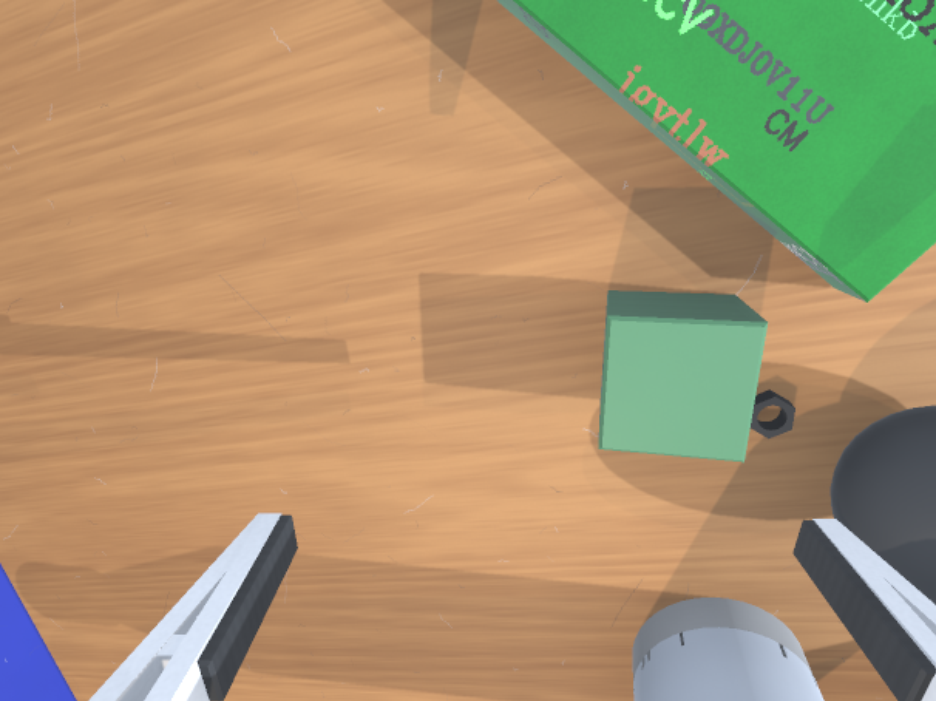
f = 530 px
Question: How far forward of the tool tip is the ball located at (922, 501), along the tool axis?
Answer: Roughly 2.5 cm ahead of the tips.

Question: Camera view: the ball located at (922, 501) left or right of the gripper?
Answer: Right!

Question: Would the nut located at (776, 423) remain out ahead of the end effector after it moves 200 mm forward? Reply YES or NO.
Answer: NO

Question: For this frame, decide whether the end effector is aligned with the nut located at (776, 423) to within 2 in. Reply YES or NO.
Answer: NO

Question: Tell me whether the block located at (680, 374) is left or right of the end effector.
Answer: Looks like right.

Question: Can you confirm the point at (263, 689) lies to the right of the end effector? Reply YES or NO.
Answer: NO

